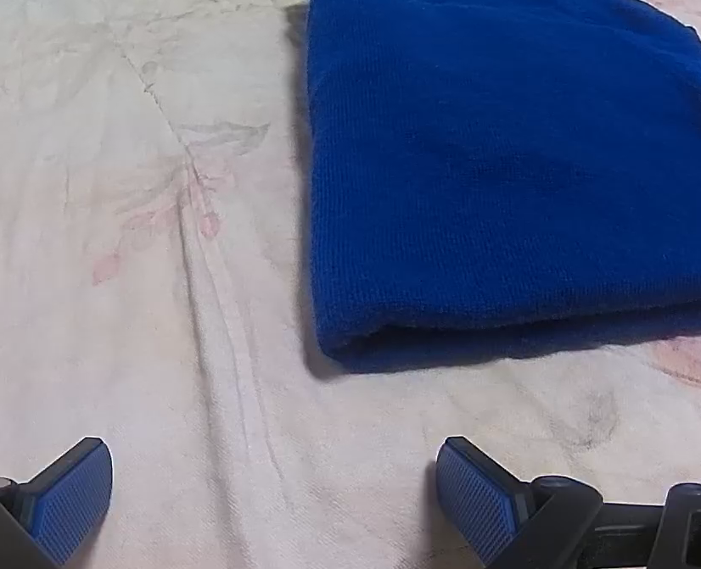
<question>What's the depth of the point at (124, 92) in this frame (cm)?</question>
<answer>29.9</answer>
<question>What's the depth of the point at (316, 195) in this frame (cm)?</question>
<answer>20.2</answer>
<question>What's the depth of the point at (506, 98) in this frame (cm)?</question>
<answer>23.4</answer>
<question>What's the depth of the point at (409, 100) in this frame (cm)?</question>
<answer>22.7</answer>
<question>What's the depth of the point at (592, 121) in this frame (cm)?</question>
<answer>23.1</answer>
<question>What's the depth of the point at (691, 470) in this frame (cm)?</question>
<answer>15.4</answer>
